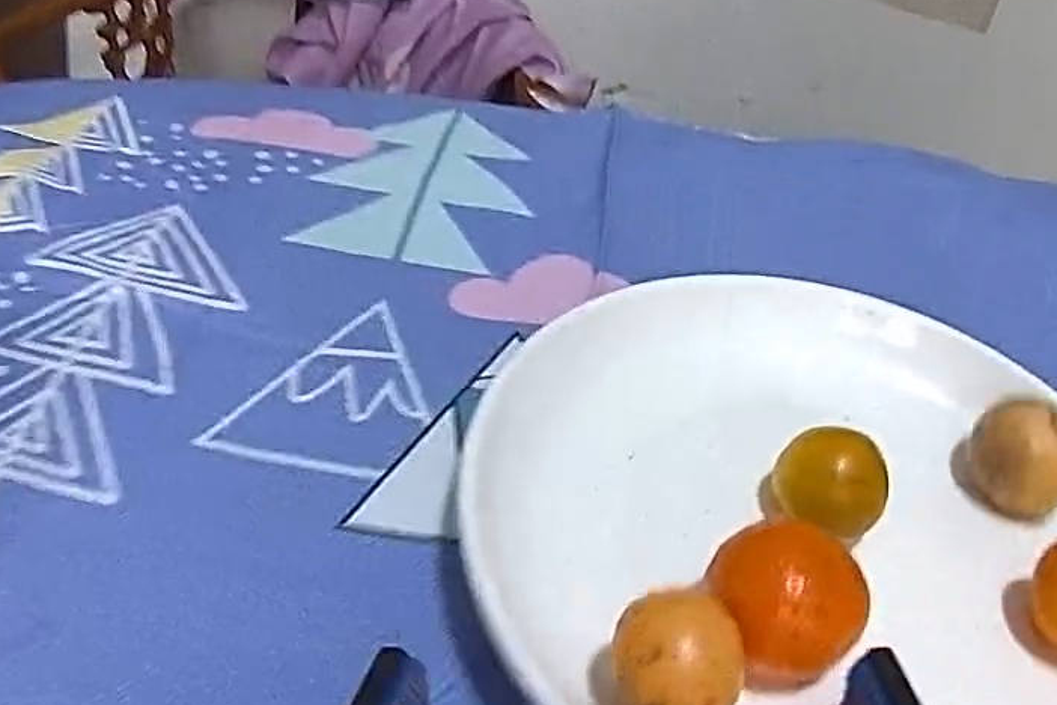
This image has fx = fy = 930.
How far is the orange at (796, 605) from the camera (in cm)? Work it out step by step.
Real size ≈ 4.2 cm
Edges: (759, 525), (825, 667)
Apparent size = √((825 − 759)² + (667 − 525)²) = 157 px
Distance from the camera = focal length × real size / apparent size = 930 × 4.2 / 157 = 24.9 cm
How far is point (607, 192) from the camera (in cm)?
44.3
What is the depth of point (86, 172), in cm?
38.2
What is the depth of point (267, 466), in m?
0.285
